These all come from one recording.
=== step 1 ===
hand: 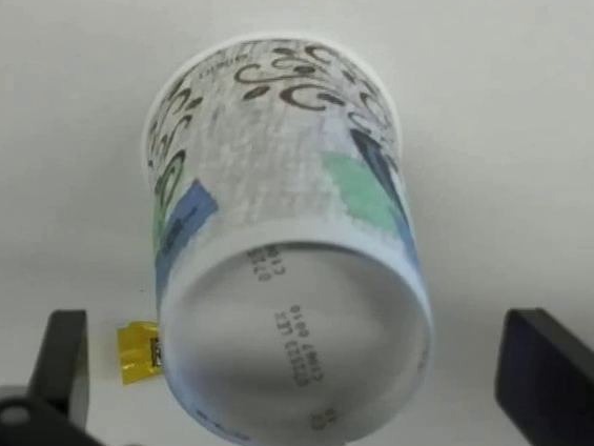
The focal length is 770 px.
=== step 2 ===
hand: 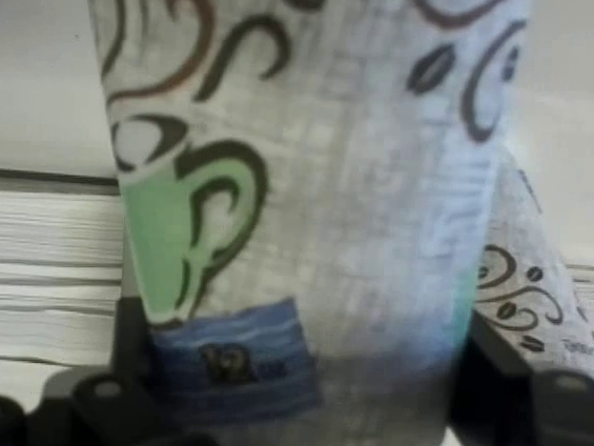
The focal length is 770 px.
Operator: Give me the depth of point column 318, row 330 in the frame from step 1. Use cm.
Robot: Around 17.2 cm.
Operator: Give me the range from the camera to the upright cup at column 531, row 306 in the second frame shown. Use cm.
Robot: About 27.7 cm.
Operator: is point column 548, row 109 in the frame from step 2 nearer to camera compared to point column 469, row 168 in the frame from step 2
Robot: no
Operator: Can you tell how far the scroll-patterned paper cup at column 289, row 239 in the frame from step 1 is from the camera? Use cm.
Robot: It's 15.8 cm away.
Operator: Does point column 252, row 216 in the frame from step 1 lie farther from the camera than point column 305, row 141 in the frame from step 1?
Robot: no
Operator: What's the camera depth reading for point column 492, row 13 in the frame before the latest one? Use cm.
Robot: I'd estimate 25.1 cm.
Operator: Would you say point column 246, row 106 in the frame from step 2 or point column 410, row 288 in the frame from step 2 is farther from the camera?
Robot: Point column 410, row 288 in the frame from step 2, by depth.
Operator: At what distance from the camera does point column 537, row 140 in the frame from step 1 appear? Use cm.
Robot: I'd say 27.3 cm.
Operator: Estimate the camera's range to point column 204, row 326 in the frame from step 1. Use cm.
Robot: Roughly 16.9 cm from the viewpoint.
